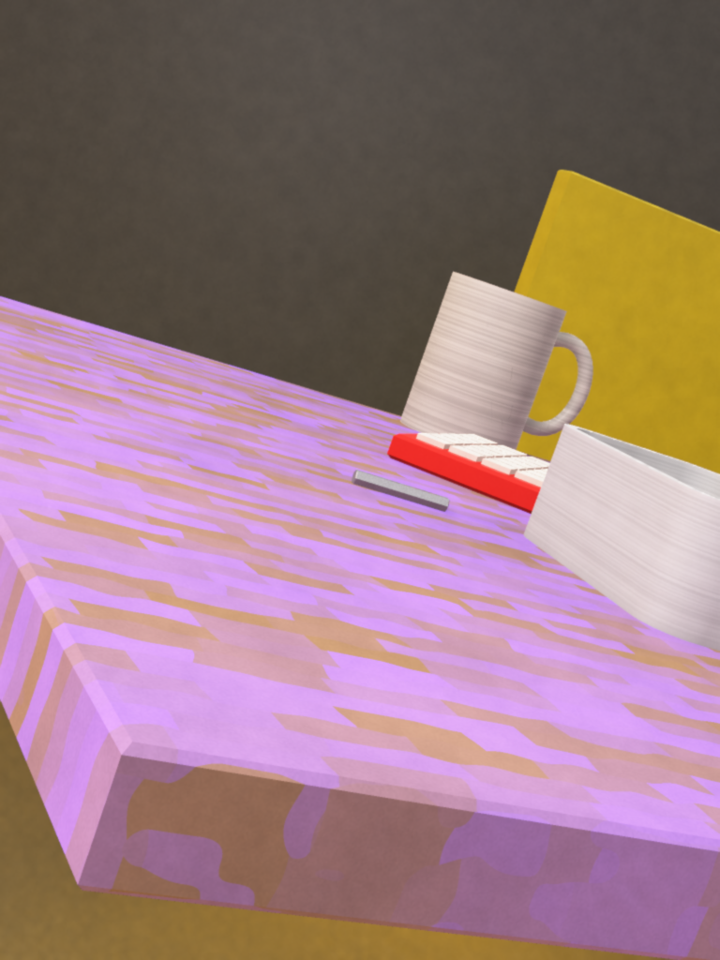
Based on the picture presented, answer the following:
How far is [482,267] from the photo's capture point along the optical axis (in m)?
4.267

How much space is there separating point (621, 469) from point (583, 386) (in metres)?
0.394

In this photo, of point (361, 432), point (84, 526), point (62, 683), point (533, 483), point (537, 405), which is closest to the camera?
point (62, 683)

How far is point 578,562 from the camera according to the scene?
61.6 cm

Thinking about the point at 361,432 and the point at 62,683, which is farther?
the point at 361,432

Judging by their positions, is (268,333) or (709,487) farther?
(268,333)

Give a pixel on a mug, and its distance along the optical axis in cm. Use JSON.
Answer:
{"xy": [491, 366], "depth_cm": 94.2}

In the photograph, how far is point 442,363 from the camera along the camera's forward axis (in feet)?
3.129

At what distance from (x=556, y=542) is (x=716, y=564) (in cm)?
10.3

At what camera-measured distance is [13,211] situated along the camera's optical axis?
4276mm

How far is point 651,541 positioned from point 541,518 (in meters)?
0.096

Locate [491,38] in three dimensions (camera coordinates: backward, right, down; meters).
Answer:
(-4.174, 0.374, -1.252)

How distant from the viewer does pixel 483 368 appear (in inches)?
37.10

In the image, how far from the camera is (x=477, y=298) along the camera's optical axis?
942 mm

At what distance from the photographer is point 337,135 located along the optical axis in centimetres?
422.3

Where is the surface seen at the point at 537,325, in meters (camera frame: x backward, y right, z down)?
(-0.944, 0.114, -0.099)

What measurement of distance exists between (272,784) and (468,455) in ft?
1.659

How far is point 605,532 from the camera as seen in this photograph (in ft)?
1.976
